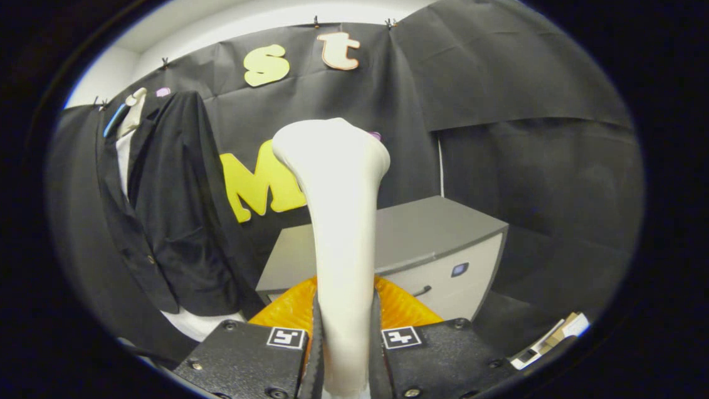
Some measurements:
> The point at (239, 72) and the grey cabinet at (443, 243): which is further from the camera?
The point at (239, 72).
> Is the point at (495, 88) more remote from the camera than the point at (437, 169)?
No.
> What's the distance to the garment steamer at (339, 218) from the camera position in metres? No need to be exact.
0.10 m.
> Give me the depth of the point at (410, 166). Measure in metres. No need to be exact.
0.84 m.
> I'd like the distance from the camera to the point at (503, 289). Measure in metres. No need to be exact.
0.66 m.
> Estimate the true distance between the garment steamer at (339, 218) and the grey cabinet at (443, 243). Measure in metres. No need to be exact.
0.34 m.
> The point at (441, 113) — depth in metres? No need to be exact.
0.71 m.
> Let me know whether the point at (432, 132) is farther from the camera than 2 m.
No.
